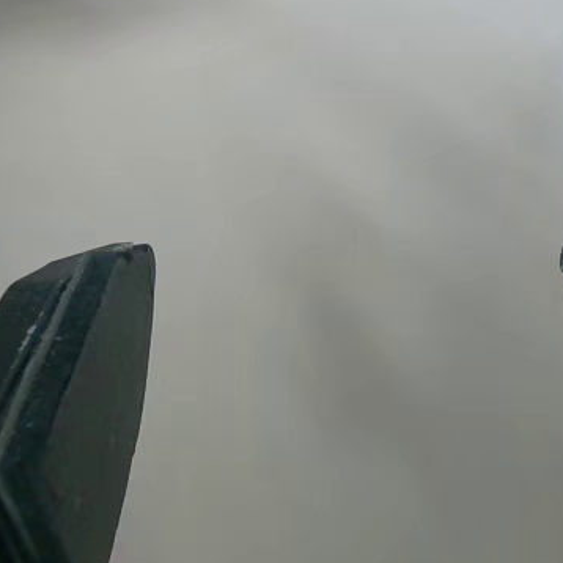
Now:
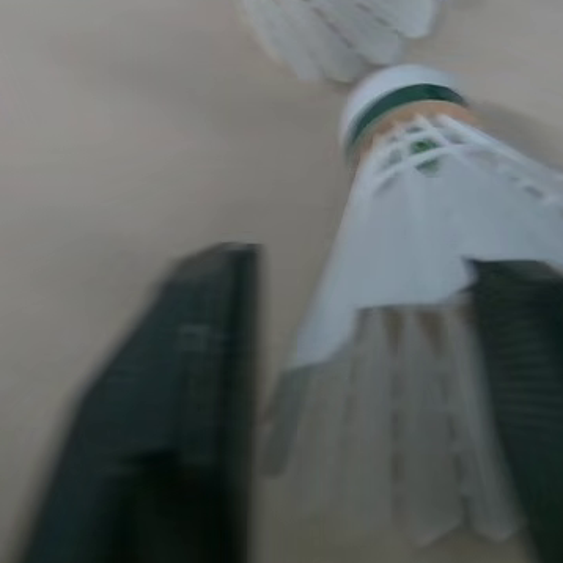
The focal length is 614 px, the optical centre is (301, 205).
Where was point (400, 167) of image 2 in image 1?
out of view
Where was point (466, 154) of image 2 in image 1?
out of view
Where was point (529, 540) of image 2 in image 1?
on the gripper
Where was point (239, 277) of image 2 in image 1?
on the gripper
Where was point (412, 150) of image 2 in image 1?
out of view
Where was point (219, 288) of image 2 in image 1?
on the gripper
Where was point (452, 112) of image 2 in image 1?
out of view
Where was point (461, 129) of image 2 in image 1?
out of view
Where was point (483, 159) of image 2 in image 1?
out of view
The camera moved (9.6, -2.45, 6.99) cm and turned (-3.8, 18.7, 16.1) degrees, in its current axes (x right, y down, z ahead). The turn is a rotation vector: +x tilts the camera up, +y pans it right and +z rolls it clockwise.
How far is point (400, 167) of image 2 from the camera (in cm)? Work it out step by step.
In image 1: out of view, so can't triangulate
Depth ~ 11.1 cm
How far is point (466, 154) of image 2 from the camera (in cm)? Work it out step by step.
In image 1: out of view, so can't triangulate
Depth ~ 11.3 cm
